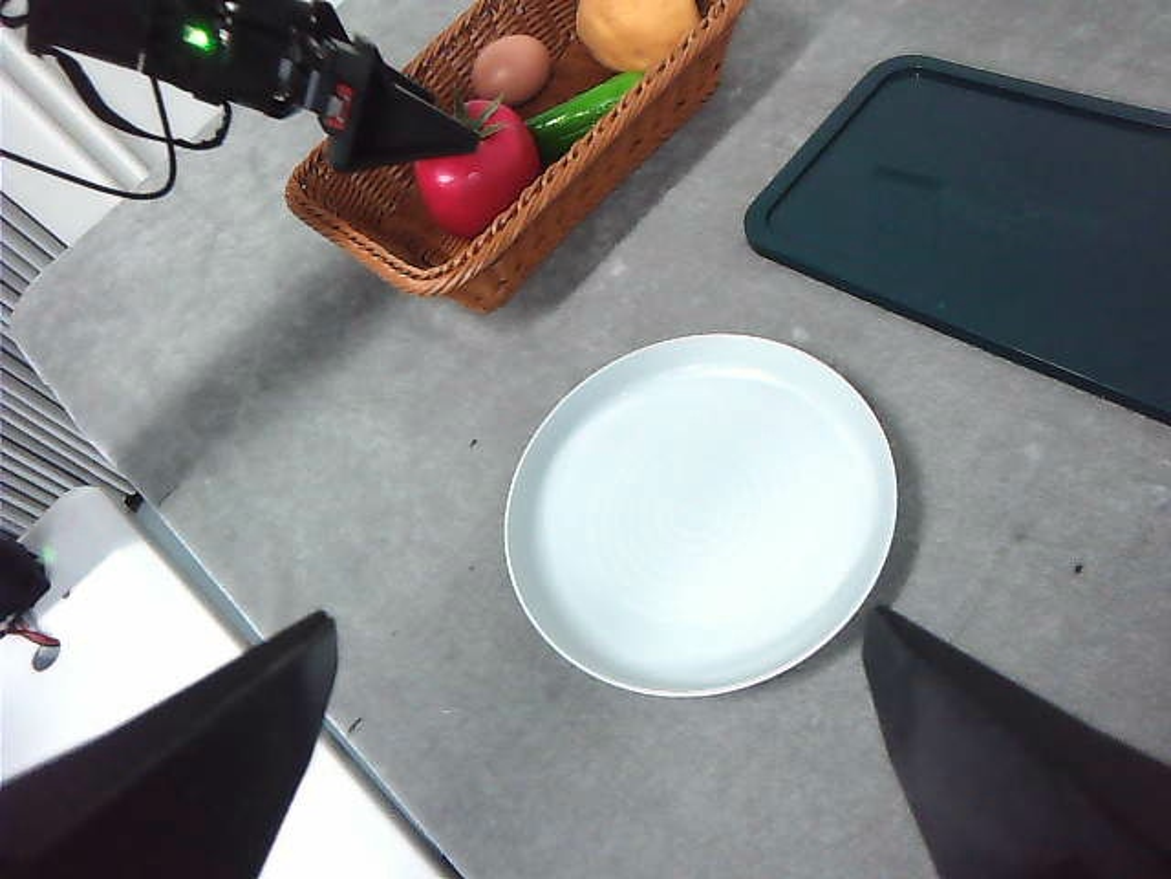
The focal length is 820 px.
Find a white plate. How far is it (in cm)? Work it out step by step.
Location: (701, 513)
Edges: (504, 515), (897, 515)
Size in the image = 897 - 504 = 393 px
Physical size ≈ 18.6 cm
Distance from the camera = focal length × physical size / size in the image = 820 × 18.6 / 393 = 38.8 cm
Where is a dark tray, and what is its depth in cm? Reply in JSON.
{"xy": [998, 213], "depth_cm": 42.6}
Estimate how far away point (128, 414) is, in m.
0.58
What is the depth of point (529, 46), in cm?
56.5
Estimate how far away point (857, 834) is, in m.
0.31
